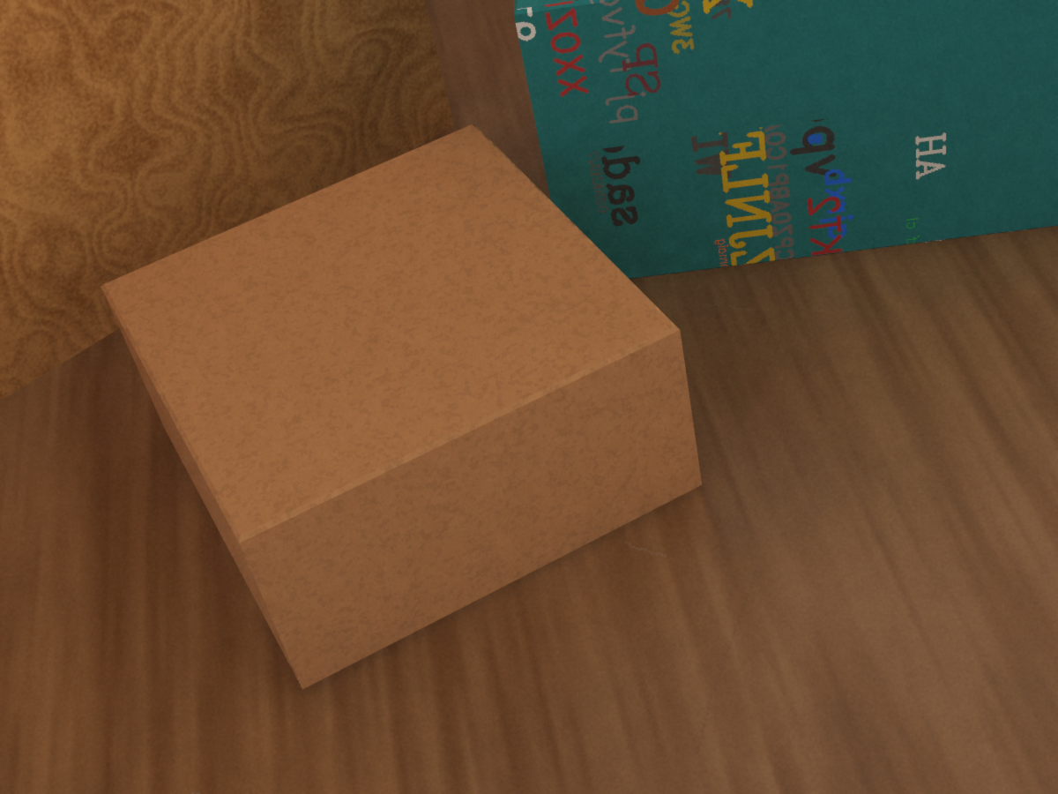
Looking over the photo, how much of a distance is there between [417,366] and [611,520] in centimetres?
5.2

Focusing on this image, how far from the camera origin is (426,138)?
447mm

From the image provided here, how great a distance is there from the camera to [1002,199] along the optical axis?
0.371m

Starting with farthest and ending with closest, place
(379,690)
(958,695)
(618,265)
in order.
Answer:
(618,265), (379,690), (958,695)

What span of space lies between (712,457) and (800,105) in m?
0.080

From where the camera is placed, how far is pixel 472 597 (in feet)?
1.056

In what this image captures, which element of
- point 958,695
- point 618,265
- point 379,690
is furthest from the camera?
point 618,265

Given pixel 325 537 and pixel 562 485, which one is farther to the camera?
pixel 562 485

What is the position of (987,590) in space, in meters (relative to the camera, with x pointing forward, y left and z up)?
(0.305, -0.086, -0.036)

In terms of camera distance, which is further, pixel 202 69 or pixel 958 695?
pixel 202 69

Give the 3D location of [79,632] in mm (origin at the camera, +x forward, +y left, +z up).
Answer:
(336, 92, -48)

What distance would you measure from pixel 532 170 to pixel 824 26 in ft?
0.354

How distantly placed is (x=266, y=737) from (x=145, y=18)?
170mm

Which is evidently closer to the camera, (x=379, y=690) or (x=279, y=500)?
(x=279, y=500)

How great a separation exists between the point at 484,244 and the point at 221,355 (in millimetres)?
58

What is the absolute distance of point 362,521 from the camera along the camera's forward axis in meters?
0.297

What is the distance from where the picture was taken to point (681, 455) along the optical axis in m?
0.327

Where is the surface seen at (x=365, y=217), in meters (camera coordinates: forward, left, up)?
(0.350, 0.035, 0.038)

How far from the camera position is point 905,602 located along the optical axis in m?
0.306

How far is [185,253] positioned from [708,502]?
12.4cm

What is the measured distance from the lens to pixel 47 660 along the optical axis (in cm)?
33.2

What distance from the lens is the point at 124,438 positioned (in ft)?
1.241

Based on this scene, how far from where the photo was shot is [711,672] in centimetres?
30.2
